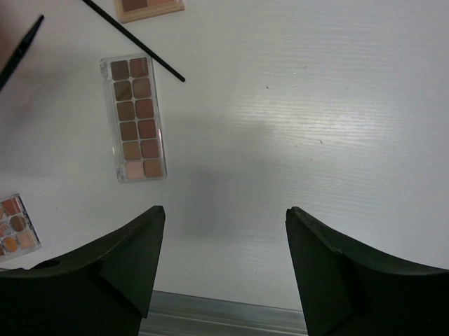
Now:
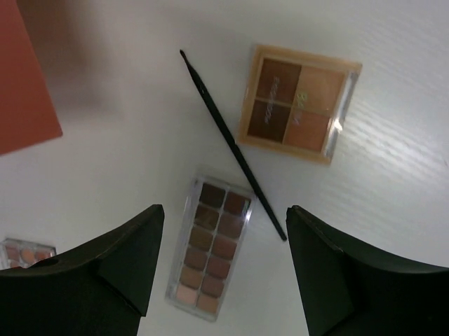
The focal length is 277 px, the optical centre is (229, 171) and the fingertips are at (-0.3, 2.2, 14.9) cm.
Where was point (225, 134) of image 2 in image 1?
[109, 20]
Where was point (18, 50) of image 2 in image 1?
out of view
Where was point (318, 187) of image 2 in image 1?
[186, 28]
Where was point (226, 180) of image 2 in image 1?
[125, 54]
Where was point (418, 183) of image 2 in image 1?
out of view
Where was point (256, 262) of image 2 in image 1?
[172, 108]
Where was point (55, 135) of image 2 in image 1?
out of view
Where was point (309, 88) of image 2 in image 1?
out of view
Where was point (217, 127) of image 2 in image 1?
[101, 17]
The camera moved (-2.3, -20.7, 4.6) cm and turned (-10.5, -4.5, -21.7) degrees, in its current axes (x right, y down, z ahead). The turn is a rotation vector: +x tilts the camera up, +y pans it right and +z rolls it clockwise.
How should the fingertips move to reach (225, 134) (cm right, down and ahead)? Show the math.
Same point in image 1: (109, 20)
Lens distortion: small
Corrected for the turn = (109, 20) rotated by (10.5, 4.5, 21.7) degrees = (200, -84)
Disparity in y = -84 - 134 = -218 px
Pixels from centre = -84 - 171 = -255 px
Depth = (focal length × move down - pixels from centre × move ahead) / disparity = (277 × (-20.7) - (-255) × 4.6) / (-218) = (-5733.9 - (-1173)) / (-218) = -4560.9 / (-218) = 20.9 cm
Right of the camera = (x - centre x) × depth / focal length = (225 - 229) × 20.9 / 277 = -0.3 cm
Down from the camera = (y - centre y) × depth / focal length = (134 - 171) × 20.9 / 277 = -2.8 cm
From the fingertips = (right, down, depth) - fingertips = (-0.3, -2.8, 20.9) - (-0.3, 2.2, 14.9) = (0.0, -5.0, 6.0) cm
If I closed now, would that point be between the fingertips? no
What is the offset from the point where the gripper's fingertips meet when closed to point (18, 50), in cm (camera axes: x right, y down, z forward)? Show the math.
Same point in image 1: out of view, so can't triangulate
Depth by eye ≈ 14.5 cm
Right of the camera ≈ -11.2 cm
Down from the camera ≈ -6.5 cm
From the fingertips = (right, down, depth) - fingertips = (-11.2, -6.5, 14.5) - (-0.3, 2.2, 14.9) = (-10.9, -8.7, -0.4) cm
If I closed now, would that point be between the fingertips? no
